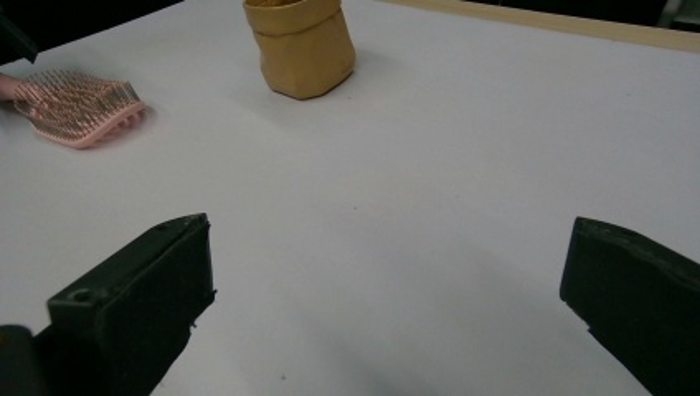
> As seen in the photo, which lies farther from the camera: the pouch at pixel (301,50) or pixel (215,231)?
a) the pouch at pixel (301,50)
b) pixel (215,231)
a)
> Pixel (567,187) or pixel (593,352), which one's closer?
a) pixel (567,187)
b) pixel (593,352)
b)
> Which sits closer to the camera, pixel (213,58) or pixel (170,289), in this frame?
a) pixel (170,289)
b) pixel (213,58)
a)
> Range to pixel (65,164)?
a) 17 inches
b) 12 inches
b)
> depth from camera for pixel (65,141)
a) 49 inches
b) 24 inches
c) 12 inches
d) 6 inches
c)
